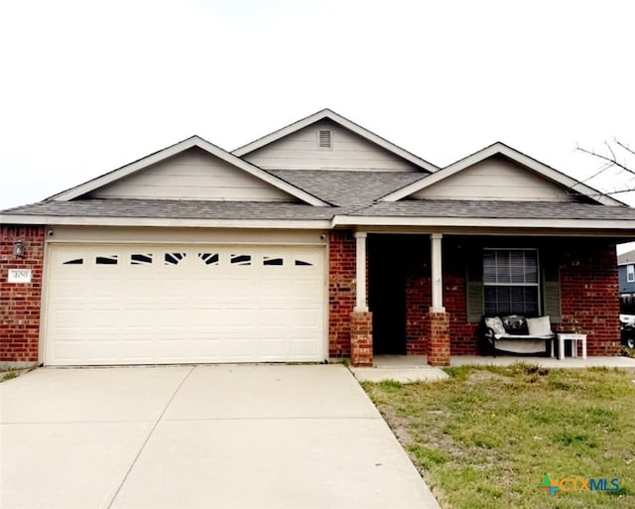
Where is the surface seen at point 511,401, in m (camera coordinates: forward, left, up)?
(5.82, -2.54, -1.92)

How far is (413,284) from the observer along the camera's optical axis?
9.23 metres

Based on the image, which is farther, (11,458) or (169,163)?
(169,163)

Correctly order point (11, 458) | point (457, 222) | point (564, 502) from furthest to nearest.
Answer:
point (457, 222), point (11, 458), point (564, 502)

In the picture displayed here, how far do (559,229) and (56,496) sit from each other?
835cm

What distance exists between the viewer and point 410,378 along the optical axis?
23.4 ft

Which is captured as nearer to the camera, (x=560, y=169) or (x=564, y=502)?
(x=564, y=502)

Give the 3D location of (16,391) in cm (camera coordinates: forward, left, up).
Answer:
(631, 428, -194)

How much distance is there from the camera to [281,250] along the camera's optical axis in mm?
8531

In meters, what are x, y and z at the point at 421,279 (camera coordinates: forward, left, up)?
(9.24, -2.16, -0.52)

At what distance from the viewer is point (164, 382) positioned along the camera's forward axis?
6844 millimetres

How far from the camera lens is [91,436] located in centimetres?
458

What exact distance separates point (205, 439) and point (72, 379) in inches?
149

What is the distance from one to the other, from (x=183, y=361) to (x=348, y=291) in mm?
3341

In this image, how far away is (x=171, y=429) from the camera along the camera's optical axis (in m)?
4.77

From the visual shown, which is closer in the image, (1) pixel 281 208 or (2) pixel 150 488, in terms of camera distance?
(2) pixel 150 488

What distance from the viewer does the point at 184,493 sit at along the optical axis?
338 cm

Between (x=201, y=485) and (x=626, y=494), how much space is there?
327cm

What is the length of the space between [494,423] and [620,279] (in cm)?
2793

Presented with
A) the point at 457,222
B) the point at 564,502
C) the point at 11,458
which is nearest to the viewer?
the point at 564,502

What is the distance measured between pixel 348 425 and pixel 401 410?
0.88 m

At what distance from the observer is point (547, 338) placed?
880 centimetres

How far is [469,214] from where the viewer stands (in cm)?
802
